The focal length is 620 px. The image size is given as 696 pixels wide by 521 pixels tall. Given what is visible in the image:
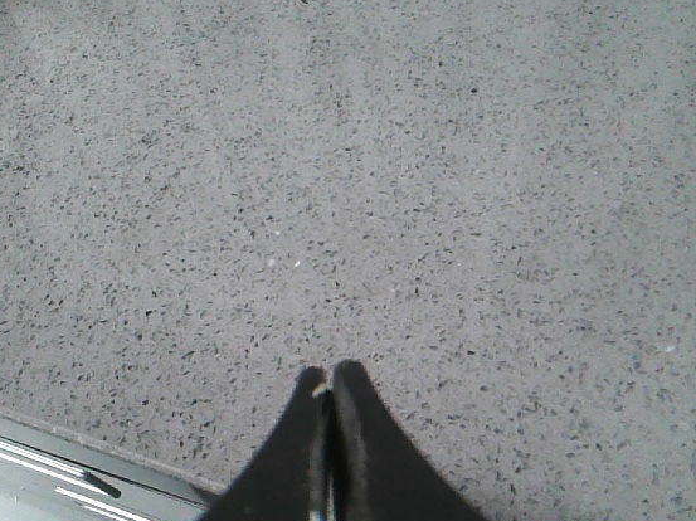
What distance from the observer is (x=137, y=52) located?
357mm

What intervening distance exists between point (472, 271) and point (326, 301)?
0.061m

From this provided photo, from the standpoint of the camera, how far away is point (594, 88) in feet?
1.017

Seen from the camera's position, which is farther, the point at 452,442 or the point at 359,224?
the point at 359,224

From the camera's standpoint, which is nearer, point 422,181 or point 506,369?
point 506,369

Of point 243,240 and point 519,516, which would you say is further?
point 243,240

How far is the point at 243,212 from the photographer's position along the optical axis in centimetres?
28.4

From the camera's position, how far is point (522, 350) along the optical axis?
236 millimetres

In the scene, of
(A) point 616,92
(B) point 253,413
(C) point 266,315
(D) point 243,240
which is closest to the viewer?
(B) point 253,413

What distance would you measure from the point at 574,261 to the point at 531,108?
0.296ft

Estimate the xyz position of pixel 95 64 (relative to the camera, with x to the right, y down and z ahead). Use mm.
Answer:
(-146, -113, 353)

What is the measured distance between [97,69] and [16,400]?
0.649ft

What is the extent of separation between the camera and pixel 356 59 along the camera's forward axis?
0.338 m

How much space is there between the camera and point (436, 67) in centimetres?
32.9

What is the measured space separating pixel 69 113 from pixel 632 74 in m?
0.293

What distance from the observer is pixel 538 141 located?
29.4cm

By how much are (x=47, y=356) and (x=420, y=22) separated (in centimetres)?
25.9

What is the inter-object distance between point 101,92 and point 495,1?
22.8 centimetres

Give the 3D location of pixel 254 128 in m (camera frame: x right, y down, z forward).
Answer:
(-0.048, -0.067, 0.314)

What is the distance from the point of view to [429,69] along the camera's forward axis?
0.328 metres

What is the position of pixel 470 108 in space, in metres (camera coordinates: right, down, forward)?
(0.061, -0.076, 0.310)

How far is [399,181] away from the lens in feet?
0.941

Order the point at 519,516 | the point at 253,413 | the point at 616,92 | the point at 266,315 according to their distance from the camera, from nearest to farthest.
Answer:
the point at 519,516
the point at 253,413
the point at 266,315
the point at 616,92
